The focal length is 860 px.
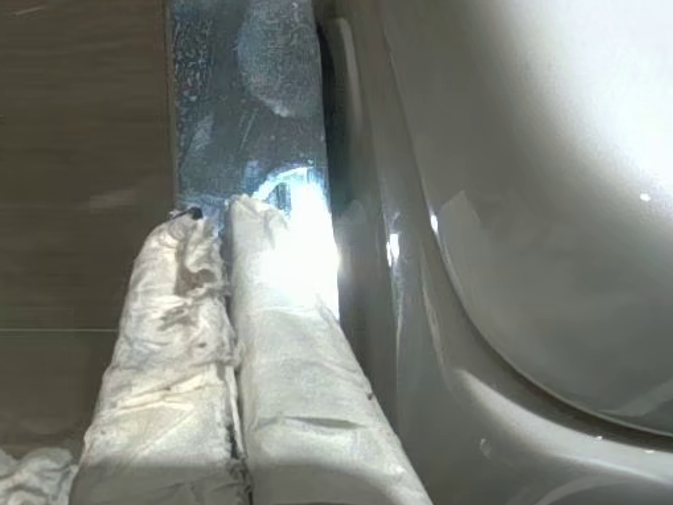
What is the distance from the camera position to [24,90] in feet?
1.295

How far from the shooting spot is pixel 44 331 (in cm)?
57.5

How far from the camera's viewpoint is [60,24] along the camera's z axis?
368 millimetres

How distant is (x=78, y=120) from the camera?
1.363ft

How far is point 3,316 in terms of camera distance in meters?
0.556

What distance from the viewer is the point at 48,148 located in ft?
1.404

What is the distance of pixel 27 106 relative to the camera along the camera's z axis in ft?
1.321

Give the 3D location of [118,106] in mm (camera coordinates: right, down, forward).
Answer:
(-107, -73, 411)

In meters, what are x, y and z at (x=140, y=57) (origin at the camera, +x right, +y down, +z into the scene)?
(-0.091, -0.091, 0.389)

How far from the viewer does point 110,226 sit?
48.5 cm
